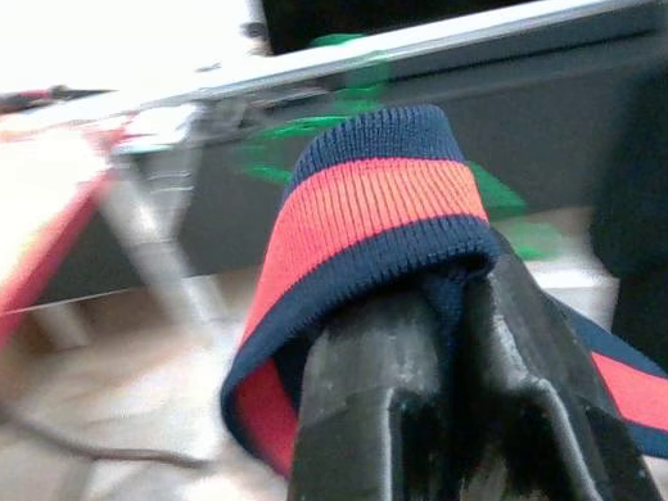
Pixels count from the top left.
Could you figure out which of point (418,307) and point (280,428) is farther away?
point (280,428)
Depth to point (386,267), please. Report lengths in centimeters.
5.9
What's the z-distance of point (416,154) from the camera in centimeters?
7.1
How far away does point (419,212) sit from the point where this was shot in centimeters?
6.3
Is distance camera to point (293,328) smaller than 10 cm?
Yes.
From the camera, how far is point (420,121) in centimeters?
7.6
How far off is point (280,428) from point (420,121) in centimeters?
5.2
